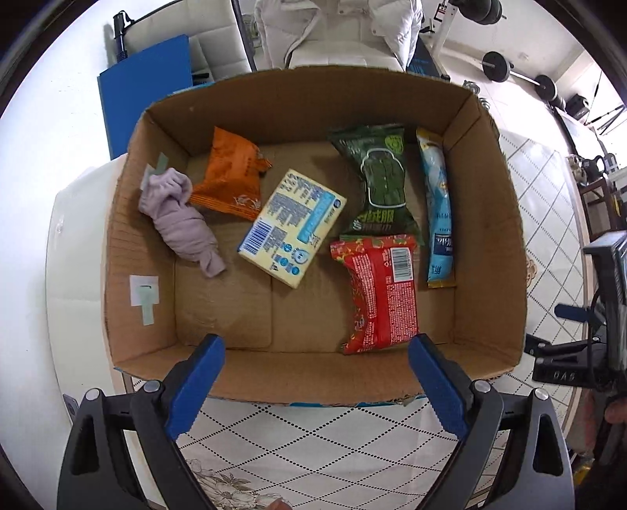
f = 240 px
<question>depth check: the table at pixel (314, 436) beyond the snack bag at pixel (231, 177)? Return a boolean.</question>
<answer>True</answer>
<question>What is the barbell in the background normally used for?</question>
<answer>Weight lifting</answer>
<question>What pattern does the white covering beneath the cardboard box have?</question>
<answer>Criss-crossing dotted lines forming diamonds</answer>
<question>Tell me the distance from the viewpoint to the spot at pixel (498, 369). [inches]</question>
<answer>5.0 inches.</answer>
<question>What's nearer the camera in this picture, the spot at pixel (178, 333) or the cardboard box at pixel (490, 220)?</question>
<answer>The cardboard box at pixel (490, 220).</answer>
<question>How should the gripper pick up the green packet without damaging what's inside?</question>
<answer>Grip it gently, without squeezing hard</answer>
<question>How far off is the rolled cloth at pixel (180, 220) from whoever took this picture? [inches]</question>
<answer>7.8 inches.</answer>
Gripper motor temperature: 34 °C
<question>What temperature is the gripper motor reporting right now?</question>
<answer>34 °C</answer>
